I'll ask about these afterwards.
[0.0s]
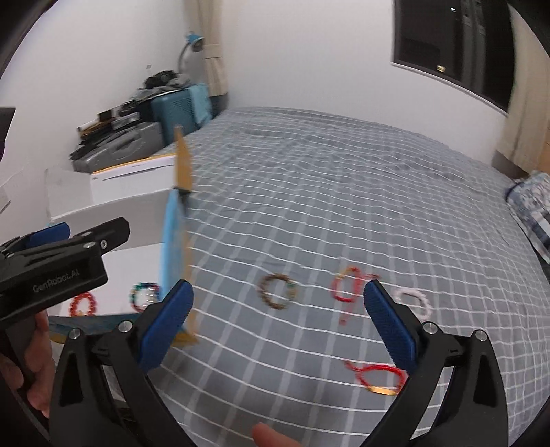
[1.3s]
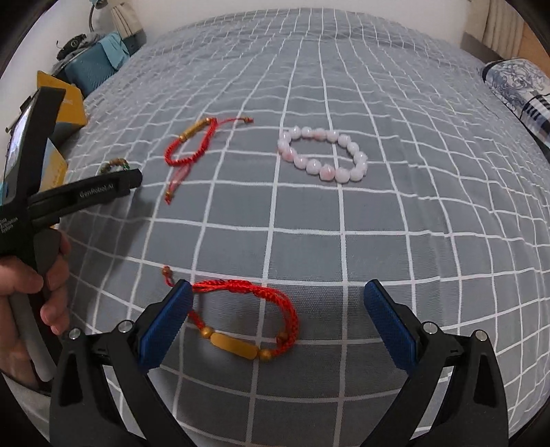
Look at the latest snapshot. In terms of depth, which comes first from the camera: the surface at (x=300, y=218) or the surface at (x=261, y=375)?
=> surface at (x=261, y=375)
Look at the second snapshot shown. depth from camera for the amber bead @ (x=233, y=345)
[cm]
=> 10.4
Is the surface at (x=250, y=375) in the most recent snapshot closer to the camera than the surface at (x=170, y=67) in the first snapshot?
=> Yes.
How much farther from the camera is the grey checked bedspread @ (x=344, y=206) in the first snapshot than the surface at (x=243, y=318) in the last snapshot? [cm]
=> 40.5
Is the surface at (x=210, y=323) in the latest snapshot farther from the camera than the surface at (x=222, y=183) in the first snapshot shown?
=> No.
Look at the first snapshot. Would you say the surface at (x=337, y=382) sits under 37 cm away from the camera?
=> Yes.
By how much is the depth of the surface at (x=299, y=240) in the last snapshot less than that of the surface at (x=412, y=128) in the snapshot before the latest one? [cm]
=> 76.6
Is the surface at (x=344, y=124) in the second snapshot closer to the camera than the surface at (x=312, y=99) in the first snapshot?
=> Yes.
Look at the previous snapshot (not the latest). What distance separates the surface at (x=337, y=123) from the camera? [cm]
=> 97.1
